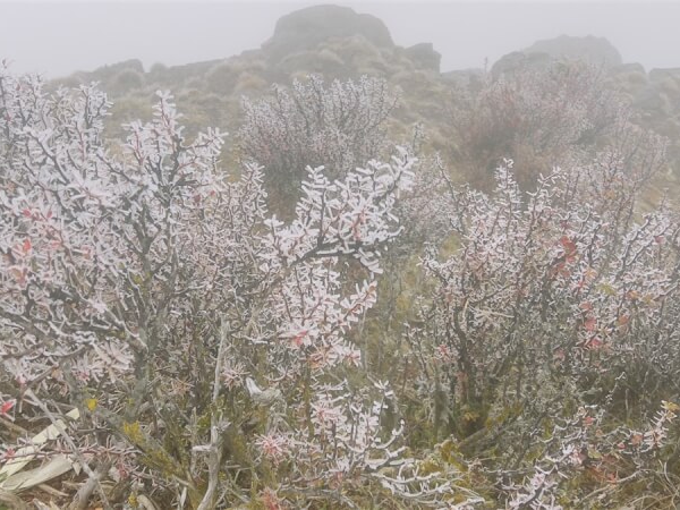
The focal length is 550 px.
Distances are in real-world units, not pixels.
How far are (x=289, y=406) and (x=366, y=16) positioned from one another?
25117 millimetres

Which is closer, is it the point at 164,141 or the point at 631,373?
the point at 164,141

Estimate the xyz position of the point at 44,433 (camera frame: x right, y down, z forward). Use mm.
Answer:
(-1235, 748, 2353)

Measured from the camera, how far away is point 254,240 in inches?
105

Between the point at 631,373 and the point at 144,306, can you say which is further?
the point at 631,373

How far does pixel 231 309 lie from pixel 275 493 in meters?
0.86

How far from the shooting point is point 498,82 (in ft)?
25.2

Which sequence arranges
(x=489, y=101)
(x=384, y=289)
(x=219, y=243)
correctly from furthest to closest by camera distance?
(x=489, y=101)
(x=384, y=289)
(x=219, y=243)

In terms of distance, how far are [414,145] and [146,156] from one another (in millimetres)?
2980

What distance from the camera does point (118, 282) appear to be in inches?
71.0

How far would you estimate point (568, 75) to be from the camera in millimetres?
9712

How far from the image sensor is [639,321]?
2.78 m

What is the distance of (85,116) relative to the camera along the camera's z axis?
2.24m

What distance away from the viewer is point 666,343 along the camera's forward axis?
2.76 metres

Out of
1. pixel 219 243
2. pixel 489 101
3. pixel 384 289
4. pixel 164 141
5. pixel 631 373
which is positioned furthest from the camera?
pixel 489 101

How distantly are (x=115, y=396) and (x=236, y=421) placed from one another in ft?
1.67

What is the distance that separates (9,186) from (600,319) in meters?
2.72

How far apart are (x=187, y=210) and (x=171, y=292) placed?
0.68 meters

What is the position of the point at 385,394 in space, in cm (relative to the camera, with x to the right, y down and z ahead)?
(16, 49, 191)

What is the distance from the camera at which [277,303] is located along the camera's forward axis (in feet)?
7.59

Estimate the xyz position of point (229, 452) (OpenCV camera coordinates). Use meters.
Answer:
(-0.45, 0.80, 2.24)

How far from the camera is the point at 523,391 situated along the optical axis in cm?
252

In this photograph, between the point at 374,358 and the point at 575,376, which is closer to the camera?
the point at 575,376
